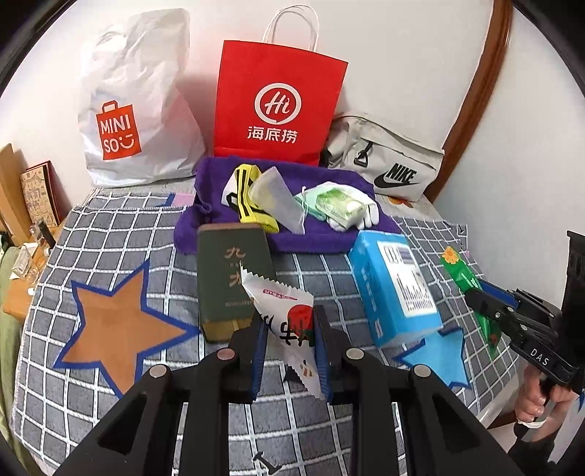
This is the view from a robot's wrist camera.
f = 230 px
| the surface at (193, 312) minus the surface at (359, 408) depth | 18.2 centimeters |
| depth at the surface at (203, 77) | 34.6 centimeters |
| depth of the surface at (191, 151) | 36.2 centimeters |
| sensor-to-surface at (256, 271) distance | 21.6 centimeters |
